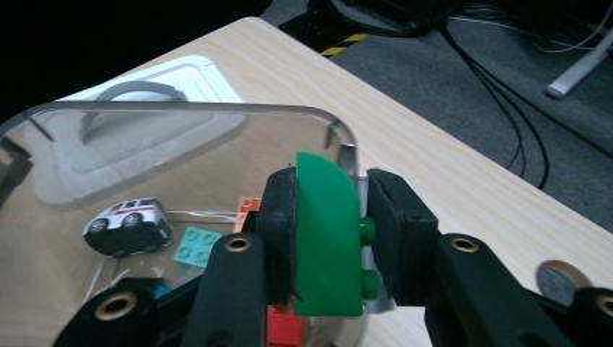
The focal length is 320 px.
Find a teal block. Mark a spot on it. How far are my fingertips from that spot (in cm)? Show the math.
Where the fingertips would meet: pixel (330, 191), depth ≈ 11.2 cm
Teal block: pixel (193, 253), depth ≈ 26.7 cm
Ahead = object depth - fingertip depth = 26.7 - 11.2 = 15.5 cm
Right of the fingertips ≈ -10.5 cm
Down from the fingertips ≈ 6.2 cm
Distance = √(ahead² + right² + down²) = √(15.5² + (-10.5)² + 6.2²) = 19.7 cm
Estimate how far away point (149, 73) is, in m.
0.427
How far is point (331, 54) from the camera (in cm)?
150.2
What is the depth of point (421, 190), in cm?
33.3
